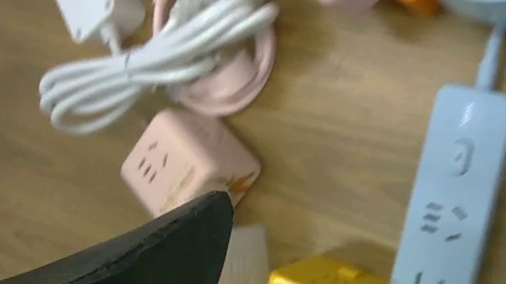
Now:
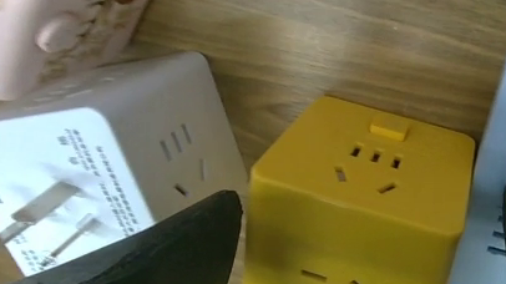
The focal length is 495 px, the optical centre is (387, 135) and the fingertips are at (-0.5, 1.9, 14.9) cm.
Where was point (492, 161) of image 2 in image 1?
out of view
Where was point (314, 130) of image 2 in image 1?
[308, 264]
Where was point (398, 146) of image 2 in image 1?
[350, 279]
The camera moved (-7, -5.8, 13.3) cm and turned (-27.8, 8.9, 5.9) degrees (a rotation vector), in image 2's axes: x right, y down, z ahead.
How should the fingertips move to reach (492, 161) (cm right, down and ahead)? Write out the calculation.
In image 1: out of view, so can't triangulate
Estimated depth ~ 14.8 cm
Right of the camera = (x - centre x) * depth / focal length = (492 - 387) * 14.8 / 495 = 3.1 cm
Down from the camera = (y - centre y) * depth / focal length = (161 - 135) * 14.8 / 495 = 0.8 cm
From the fingertips = (right, down, depth) - fingertips = (3.1, 0.8, 14.8) - (-0.5, 1.9, 14.9) = (3.6, -1.1, -0.1) cm
Is that point where the fingertips would close? maybe
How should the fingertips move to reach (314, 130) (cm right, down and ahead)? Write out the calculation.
In image 1: (308, 264)
Lens distortion: small
Corrected for the turn = (308, 264) rotated by (27.8, -8.9, -5.9) degrees = (228, 31)
Shift in y = 31 - 130 = -99 px
Pixels from centre = 31 - 135 = -104 px
Depth = (focal length * move down - pixels from centre * move ahead) / shift = (495 * (-5.8) - (-104) * 13.3) / (-99) = (-2871 - (-1383.2)) / (-99) = -1487.8 / (-99) = 15.0 cm
Right of the camera = (x - centre x) * depth / focal length = (314 - 387) * 15.0 / 495 = -2.2 cm
Down from the camera = (y - centre y) * depth / focal length = (130 - 135) * 15.0 / 495 = -0.2 cm
From the fingertips = (right, down, depth) - fingertips = (-2.2, -0.2, 15.0) - (-0.5, 1.9, 14.9) = (-1.7, -2.1, 0.1) cm
Is that point where the fingertips would close? no
